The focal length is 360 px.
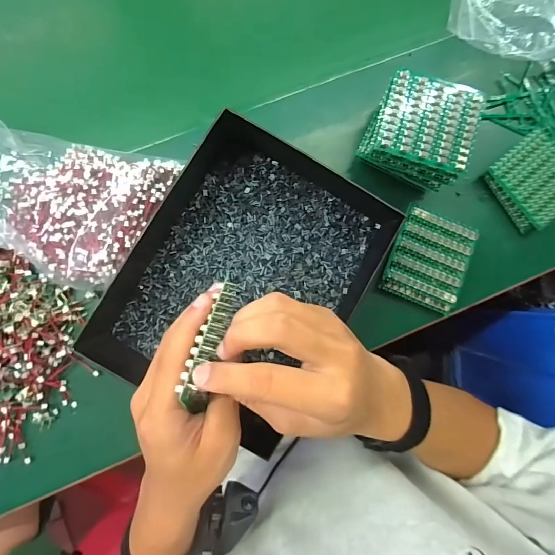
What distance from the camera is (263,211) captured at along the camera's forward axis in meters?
0.340

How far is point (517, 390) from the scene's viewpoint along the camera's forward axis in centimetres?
60.1

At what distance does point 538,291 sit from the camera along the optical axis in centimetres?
74.2

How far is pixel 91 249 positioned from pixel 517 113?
0.487 metres

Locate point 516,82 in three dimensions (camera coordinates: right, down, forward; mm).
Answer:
(288, -236, 397)

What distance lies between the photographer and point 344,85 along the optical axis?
1.295 feet

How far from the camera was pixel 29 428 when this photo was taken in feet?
1.245

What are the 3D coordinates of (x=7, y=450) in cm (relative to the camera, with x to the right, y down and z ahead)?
(-26.0, 16.4, 37.6)

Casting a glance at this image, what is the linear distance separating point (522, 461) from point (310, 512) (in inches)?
7.20

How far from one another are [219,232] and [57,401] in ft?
0.782

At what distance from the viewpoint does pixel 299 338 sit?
0.190 metres

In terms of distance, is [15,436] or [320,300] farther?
[15,436]

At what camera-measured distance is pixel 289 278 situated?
330 mm

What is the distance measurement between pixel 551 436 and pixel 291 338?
0.277m

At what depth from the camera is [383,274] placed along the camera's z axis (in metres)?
0.373

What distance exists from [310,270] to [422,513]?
204 mm

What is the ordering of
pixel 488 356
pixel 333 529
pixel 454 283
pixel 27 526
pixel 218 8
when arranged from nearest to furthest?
pixel 333 529 → pixel 454 283 → pixel 27 526 → pixel 218 8 → pixel 488 356

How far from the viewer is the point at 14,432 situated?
0.378m

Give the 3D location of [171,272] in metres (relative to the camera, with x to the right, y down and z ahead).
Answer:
(-0.099, -0.006, 0.341)

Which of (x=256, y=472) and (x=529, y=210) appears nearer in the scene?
(x=529, y=210)

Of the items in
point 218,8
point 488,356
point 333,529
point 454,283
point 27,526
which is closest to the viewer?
point 333,529

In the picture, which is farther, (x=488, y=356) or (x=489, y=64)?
(x=488, y=356)

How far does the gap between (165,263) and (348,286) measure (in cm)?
17.4
